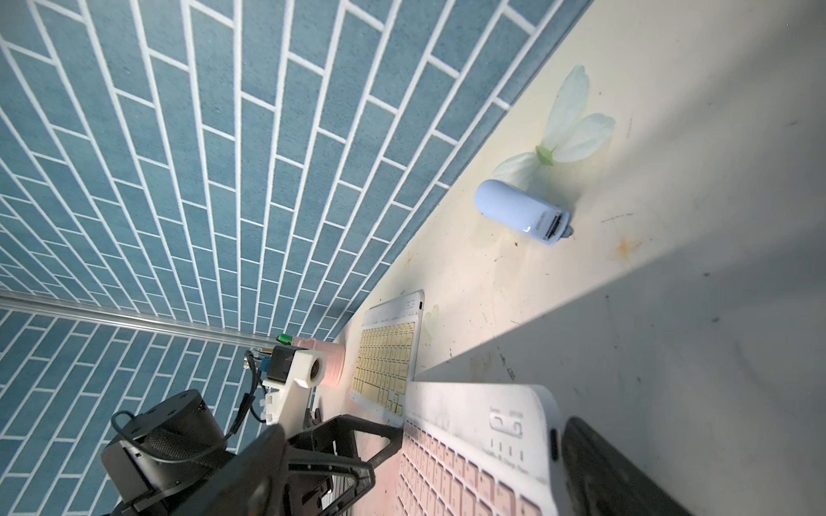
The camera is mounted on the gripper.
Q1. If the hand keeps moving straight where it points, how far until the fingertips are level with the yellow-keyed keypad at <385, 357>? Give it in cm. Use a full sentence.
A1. The fingertips would come level with the yellow-keyed keypad at <385, 357> after a forward move of 25.7cm.

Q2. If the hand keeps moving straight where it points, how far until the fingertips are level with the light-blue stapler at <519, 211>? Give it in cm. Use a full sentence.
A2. The fingertips would come level with the light-blue stapler at <519, 211> after a forward move of 11.8cm.

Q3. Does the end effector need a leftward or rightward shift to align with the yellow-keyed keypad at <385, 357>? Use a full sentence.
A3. Measured against the claw, the yellow-keyed keypad at <385, 357> lies left.

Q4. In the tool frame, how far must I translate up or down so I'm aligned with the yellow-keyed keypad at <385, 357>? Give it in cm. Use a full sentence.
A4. The up/down move of the end effector in its own frame that lines it up with the yellow-keyed keypad at <385, 357> is 20.9cm down.

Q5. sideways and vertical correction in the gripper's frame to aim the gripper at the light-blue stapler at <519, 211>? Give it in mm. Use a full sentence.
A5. The sideways and vertical offset from the gripper's axis to the light-blue stapler at <519, 211> is 64mm to the right and 34mm up.

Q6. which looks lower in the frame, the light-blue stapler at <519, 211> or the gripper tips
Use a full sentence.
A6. The gripper tips are lower in the frame.

